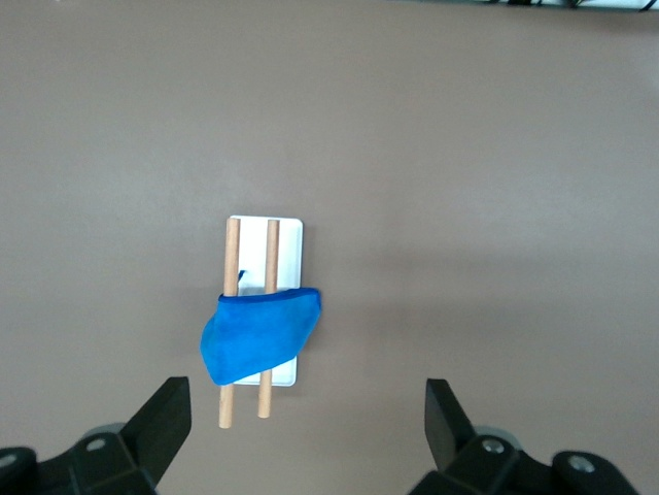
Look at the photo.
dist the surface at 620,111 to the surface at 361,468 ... 64.7 centimetres
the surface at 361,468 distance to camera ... 59.0 centimetres
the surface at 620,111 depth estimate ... 57.7 centimetres
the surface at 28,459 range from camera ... 10.4 centimetres
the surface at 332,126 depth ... 56.2 centimetres
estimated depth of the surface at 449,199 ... 57.4 centimetres
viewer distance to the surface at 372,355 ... 58.2 centimetres
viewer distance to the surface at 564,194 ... 58.0 centimetres
